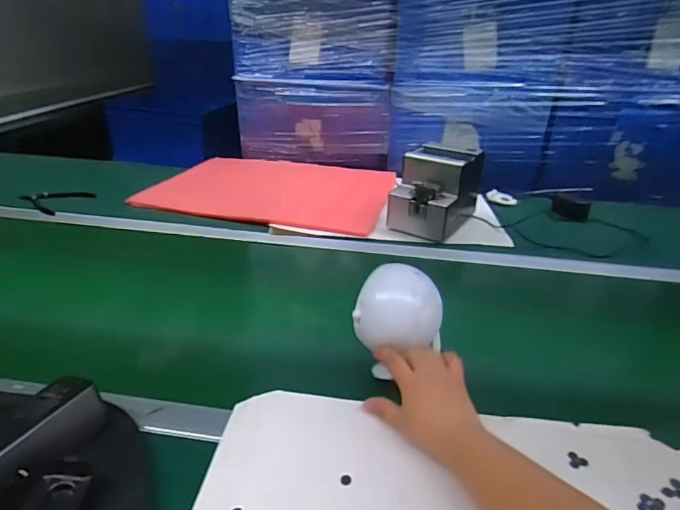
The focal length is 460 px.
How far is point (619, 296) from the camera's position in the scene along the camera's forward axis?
1284mm

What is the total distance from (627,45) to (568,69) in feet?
0.441

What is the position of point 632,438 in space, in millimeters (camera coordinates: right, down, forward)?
(304, 191, 475)

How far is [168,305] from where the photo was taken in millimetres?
1090

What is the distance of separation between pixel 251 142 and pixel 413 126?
45.3cm

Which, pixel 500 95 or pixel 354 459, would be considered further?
pixel 500 95

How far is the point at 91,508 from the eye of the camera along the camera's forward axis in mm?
379

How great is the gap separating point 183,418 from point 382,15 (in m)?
1.017

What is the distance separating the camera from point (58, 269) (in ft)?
3.419

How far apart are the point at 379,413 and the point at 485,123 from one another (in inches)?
37.24

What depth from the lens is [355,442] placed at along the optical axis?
46.6 cm

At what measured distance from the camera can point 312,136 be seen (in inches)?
50.00

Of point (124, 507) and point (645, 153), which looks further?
point (645, 153)

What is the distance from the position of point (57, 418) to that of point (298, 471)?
227mm

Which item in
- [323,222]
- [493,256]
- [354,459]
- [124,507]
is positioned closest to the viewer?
[124,507]

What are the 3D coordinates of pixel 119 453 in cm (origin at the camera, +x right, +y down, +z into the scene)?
(-20.6, 18.5, 42.6)

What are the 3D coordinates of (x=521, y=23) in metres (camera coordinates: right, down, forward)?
(0.429, -0.548, 1.081)

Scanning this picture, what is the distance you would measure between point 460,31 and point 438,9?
7.5 centimetres

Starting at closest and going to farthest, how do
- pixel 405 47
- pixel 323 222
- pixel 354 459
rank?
1. pixel 354 459
2. pixel 323 222
3. pixel 405 47

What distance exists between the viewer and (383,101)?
121.2 centimetres

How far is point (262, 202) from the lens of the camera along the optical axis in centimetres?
109.1

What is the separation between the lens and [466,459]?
0.398 m
